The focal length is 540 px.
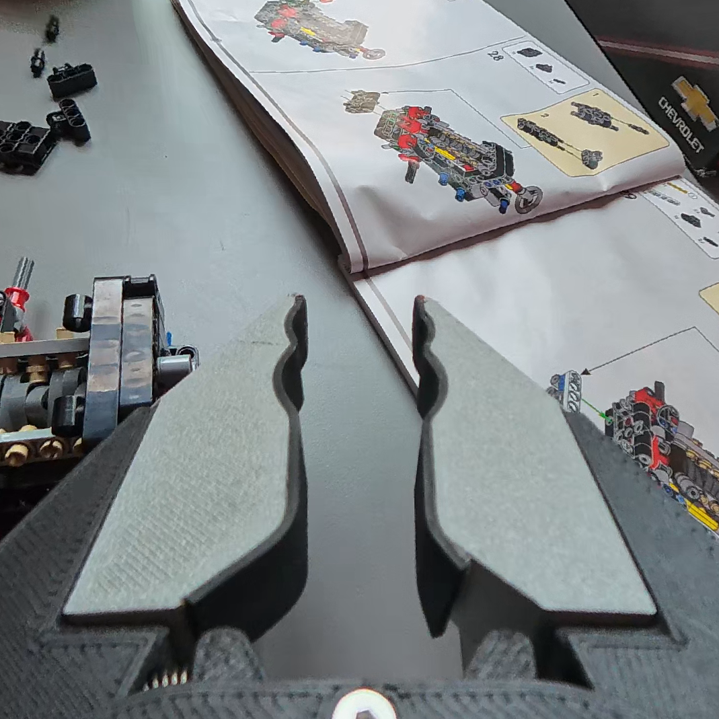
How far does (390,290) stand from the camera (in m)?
0.217

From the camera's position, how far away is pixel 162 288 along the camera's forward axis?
0.694 ft

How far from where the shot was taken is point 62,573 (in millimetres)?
68

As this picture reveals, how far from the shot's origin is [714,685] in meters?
0.057

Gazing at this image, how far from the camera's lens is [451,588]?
74mm

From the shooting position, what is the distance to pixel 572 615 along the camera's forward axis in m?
0.064

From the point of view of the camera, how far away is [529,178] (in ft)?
0.805

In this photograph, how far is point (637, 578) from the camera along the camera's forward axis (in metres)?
0.068

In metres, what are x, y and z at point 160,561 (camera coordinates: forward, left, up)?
(0.069, 0.025, -0.025)

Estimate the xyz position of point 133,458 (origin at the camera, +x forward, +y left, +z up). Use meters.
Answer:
(0.084, 0.035, -0.015)

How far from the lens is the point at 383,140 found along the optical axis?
0.791ft
